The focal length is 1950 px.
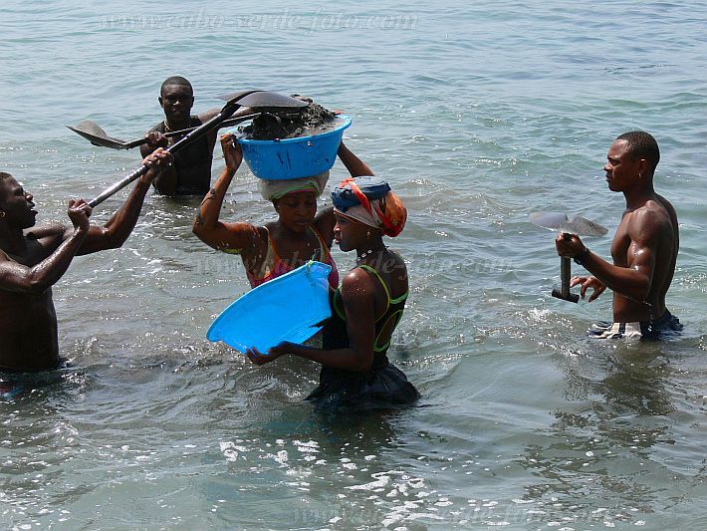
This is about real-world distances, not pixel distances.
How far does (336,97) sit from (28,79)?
5.87 metres

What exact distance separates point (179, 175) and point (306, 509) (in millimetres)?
10165

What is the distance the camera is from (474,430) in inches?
385

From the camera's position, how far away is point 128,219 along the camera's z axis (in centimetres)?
1044

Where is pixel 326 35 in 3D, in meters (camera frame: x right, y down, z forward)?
(-0.56, -4.68, 39.72)

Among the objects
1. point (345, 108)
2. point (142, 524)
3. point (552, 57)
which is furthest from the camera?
point (552, 57)

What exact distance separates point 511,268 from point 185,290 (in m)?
2.62

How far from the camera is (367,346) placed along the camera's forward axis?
8.77 metres

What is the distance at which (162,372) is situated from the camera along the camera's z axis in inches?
451

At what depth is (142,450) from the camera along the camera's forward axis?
9406mm

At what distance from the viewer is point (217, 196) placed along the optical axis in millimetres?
9305

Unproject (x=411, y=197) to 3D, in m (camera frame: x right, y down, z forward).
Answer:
(0.57, -0.66, 19.08)

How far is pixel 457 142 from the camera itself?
2339 centimetres

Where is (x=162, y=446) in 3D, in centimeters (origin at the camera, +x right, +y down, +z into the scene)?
(-93, 88, 950)

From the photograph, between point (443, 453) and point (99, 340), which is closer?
point (443, 453)

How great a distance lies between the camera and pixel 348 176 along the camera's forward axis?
20.7 m

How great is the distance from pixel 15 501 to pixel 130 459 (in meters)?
0.93

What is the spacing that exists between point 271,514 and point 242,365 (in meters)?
3.37

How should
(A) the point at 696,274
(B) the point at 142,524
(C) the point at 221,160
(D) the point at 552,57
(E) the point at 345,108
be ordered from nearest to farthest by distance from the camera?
(B) the point at 142,524
(A) the point at 696,274
(C) the point at 221,160
(E) the point at 345,108
(D) the point at 552,57

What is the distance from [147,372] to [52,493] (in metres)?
2.92

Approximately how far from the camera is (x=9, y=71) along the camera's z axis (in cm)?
3262

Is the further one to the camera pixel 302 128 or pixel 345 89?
pixel 345 89
